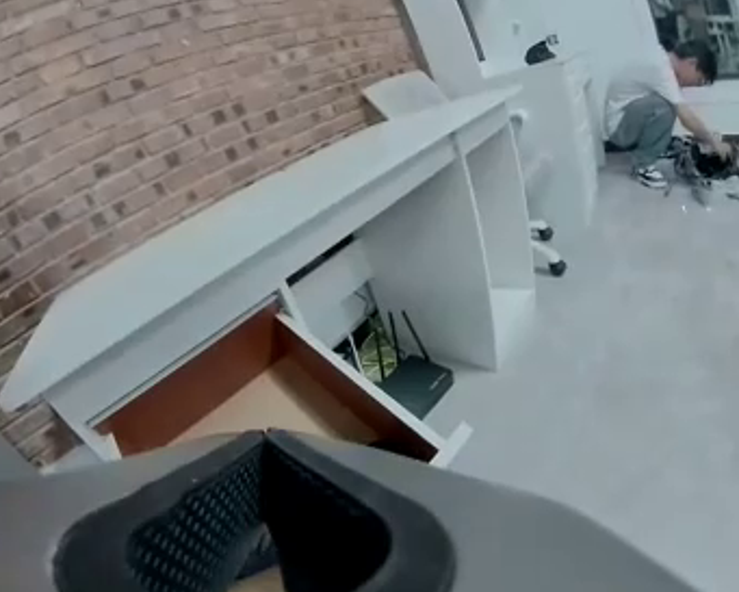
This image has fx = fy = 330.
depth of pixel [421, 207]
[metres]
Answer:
Estimated at 0.852 m.
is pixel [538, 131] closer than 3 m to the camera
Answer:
Yes.
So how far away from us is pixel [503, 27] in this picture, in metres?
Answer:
Maybe 1.615 m.
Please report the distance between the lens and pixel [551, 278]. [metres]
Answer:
1.316 m, roughly.
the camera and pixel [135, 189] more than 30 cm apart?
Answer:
Yes.
